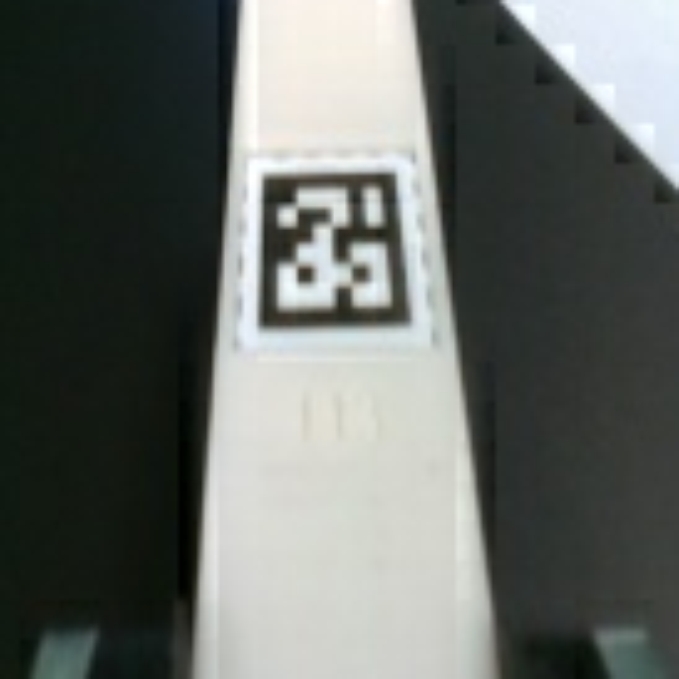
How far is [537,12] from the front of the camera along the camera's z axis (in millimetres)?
198

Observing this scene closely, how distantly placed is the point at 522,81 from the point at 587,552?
0.259 feet

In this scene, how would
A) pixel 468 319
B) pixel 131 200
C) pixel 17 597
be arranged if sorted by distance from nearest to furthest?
pixel 17 597, pixel 468 319, pixel 131 200

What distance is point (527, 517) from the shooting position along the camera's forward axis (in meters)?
0.131

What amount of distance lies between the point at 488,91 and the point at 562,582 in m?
0.080

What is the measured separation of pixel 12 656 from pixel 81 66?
0.103 metres

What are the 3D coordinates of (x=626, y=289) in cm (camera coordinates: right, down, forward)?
(5.5, -0.5, 15.3)

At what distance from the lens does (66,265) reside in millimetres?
164

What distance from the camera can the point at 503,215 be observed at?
0.164 m

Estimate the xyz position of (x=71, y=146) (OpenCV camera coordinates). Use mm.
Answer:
(-64, -26, 183)

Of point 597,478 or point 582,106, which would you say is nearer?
point 597,478

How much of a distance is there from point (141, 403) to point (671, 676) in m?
0.092

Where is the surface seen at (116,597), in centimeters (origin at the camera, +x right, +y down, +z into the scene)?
(-3.6, 2.4, 12.7)

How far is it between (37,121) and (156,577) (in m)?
0.090

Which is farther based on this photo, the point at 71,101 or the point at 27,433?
the point at 71,101

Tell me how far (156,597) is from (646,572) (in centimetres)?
7.8

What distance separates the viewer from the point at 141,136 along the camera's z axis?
183 millimetres

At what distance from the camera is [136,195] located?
0.570 ft

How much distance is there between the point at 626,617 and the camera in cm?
12.2

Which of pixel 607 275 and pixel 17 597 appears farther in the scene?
pixel 607 275

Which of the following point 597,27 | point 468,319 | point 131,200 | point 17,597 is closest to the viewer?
point 17,597

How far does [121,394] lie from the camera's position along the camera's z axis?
0.482ft

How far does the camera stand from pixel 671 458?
135 millimetres
